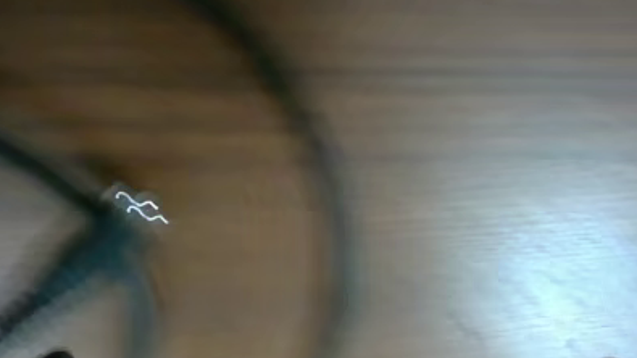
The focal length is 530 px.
- the surface at (524,60)/the surface at (591,283) closer to camera: surface at (524,60)
- the surface at (276,233) distance from viewpoint (centimeters): 15.3
- closer: the surface at (271,20) or the surface at (92,353): surface at (271,20)
- 3D distance between the surface at (271,20) and the surface at (591,283) (centimeters): 13.0
- the surface at (208,57) observed depth (centimeters): 13.5
- depth of the surface at (521,158) (centimeters): 15.0
